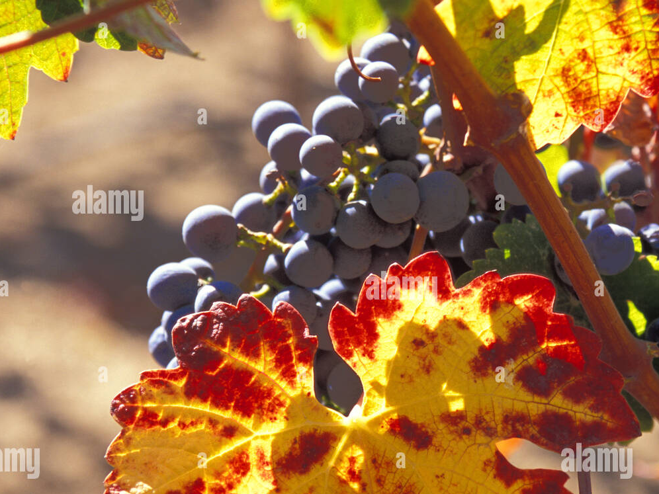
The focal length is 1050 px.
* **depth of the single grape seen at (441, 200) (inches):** 9.0
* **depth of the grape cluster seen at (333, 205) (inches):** 9.4
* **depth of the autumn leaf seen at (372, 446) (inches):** 8.5
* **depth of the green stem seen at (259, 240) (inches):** 9.5
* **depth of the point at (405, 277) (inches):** 8.3
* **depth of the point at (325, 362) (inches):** 9.6
